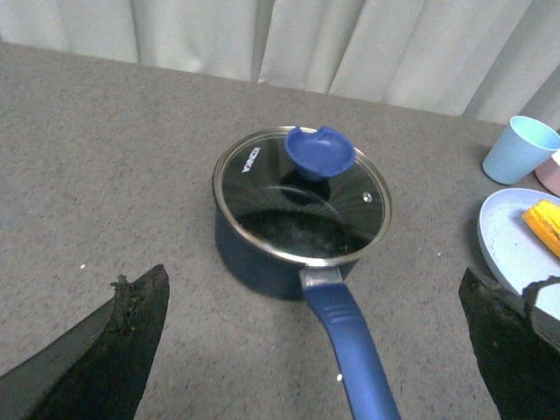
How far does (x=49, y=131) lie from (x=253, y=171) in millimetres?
291

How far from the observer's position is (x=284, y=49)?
0.54 m

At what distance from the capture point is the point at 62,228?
1.144ft

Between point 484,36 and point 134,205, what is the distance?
570 millimetres

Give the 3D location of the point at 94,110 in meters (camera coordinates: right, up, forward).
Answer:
(-0.253, 0.143, 0.472)

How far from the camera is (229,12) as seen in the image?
0.50 metres

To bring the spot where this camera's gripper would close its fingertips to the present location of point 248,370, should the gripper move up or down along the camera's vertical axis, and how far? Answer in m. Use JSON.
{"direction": "down", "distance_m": 0.113}

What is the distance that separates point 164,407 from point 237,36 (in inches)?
19.59

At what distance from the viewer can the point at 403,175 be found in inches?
20.15

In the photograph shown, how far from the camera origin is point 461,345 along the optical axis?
1.149ft

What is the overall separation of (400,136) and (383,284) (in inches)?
11.69

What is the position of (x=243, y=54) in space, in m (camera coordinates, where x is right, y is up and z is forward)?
(-0.057, 0.256, 0.553)

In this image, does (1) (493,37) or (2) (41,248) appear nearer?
(2) (41,248)

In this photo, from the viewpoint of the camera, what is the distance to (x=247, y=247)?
0.29 metres

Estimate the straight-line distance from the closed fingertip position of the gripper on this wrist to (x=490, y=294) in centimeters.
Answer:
4.5

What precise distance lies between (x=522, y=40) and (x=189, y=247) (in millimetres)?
616

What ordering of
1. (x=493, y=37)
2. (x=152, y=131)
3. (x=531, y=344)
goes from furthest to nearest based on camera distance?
1. (x=493, y=37)
2. (x=152, y=131)
3. (x=531, y=344)

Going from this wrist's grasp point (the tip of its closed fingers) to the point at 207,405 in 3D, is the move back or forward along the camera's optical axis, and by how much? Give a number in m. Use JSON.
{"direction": "forward", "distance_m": 0.172}

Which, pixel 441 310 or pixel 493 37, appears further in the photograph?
pixel 493 37

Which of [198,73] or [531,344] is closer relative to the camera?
[531,344]

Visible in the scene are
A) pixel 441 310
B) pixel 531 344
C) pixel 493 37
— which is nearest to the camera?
pixel 531 344

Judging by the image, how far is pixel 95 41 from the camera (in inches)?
21.09

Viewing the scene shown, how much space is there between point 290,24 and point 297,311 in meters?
0.41

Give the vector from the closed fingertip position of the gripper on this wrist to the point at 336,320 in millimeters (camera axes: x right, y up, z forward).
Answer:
(29, -54, 138)

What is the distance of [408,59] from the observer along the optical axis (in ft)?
1.88

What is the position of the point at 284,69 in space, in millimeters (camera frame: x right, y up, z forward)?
(8, 240, 572)

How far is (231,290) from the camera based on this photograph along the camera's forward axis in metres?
0.34
